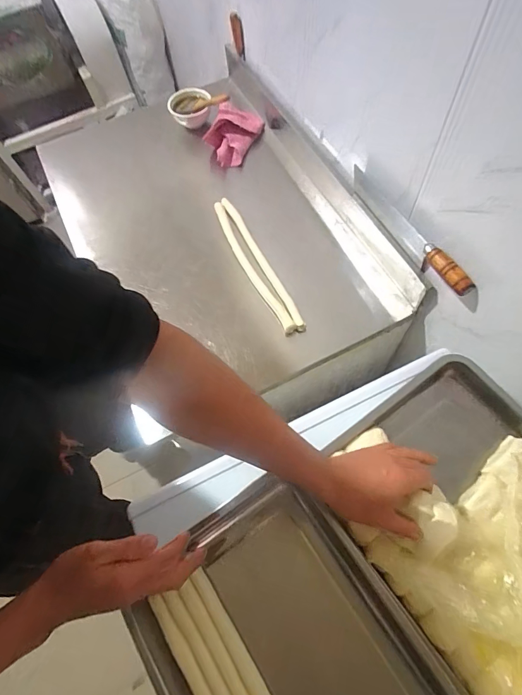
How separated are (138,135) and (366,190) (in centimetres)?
141.7

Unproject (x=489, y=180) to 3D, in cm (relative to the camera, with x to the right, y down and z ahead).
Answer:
(31.2, -22.7, 51.0)

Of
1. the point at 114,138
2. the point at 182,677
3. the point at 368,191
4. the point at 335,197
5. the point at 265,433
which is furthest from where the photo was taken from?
the point at 114,138

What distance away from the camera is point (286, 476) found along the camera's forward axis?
0.431 meters

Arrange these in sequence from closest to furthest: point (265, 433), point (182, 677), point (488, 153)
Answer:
point (265, 433)
point (182, 677)
point (488, 153)

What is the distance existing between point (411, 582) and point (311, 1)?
1053 mm

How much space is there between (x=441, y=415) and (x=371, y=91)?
0.830 m

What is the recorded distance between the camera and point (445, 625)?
0.436 m

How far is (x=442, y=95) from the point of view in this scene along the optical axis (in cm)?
92.5

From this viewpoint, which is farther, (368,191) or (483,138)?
(368,191)

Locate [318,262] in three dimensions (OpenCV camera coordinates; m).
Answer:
(0.140, -0.202, 0.910)

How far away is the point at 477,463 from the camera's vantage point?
55.1 cm

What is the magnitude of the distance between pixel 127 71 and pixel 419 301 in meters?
1.729

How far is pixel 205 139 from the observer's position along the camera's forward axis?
3.364 feet

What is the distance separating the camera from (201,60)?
134.9 centimetres

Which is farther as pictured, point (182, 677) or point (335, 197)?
point (335, 197)

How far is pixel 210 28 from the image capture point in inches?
46.11

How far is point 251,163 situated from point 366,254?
0.398 metres

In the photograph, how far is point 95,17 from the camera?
1.597 meters

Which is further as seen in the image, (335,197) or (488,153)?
(335,197)

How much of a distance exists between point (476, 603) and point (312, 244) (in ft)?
2.484

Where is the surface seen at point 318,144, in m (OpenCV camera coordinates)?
(0.134, -0.465, 0.883)

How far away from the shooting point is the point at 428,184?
62.4 cm
